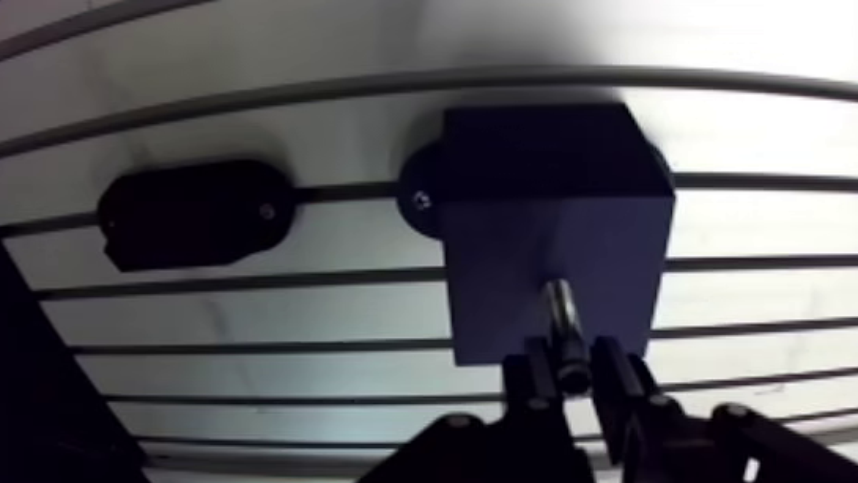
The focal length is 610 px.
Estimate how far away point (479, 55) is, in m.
0.216
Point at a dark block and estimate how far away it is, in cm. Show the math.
Position in the image: (548, 213)
Opposite edges: (440, 238), (671, 224)
Apparent span = sqrt((671 - 440)^2 + (238 - 224)^2) = 231 px
True span: about 7.5 cm
Distance = focal length * true span / apparent span = 610 * 7.5 / 231 = 19.8 cm
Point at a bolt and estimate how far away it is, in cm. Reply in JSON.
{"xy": [564, 320], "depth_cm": 18.3}
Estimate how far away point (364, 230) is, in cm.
27.5
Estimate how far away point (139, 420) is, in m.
0.390
